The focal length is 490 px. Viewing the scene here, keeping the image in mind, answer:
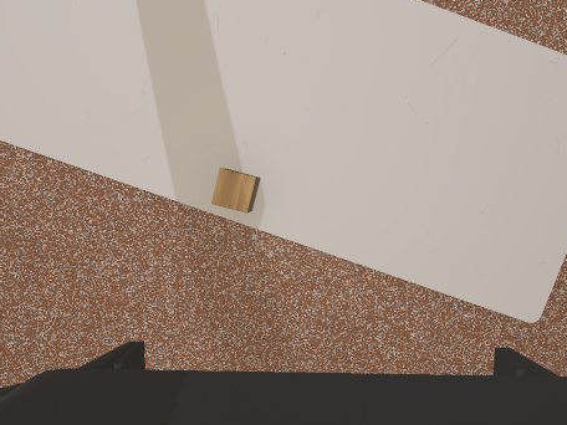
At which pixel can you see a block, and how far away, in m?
(235, 190), 0.357 m

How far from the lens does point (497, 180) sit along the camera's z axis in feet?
1.200

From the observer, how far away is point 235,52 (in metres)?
0.377

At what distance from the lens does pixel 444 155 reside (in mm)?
368

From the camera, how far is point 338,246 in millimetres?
379

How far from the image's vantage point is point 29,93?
392 mm

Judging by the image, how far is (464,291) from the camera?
373 mm

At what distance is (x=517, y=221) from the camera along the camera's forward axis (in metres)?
0.366

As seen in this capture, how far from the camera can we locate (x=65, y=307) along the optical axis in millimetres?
404
